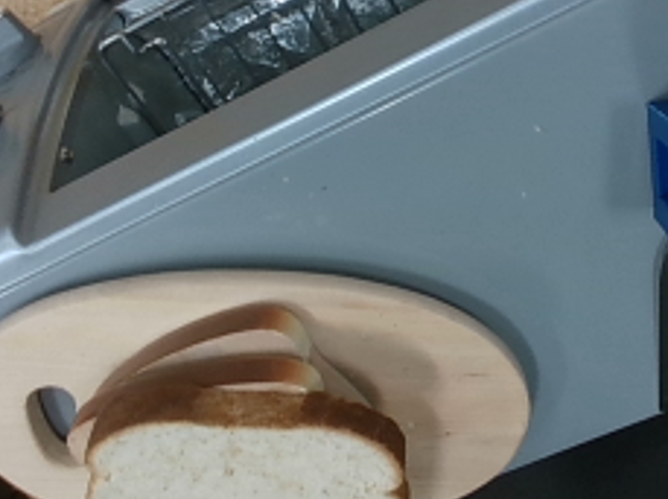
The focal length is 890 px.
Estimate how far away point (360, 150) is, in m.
0.295
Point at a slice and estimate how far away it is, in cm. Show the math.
Location: (191, 456)
Edges: (88, 455), (404, 455)
Size in the image = 404 - 88 = 316 px
Physical size ≈ 9.7 cm
Distance = focal length × physical size / size in the image = 890 × 9.7 / 316 = 27.3 cm
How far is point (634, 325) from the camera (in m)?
0.338
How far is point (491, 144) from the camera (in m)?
0.295
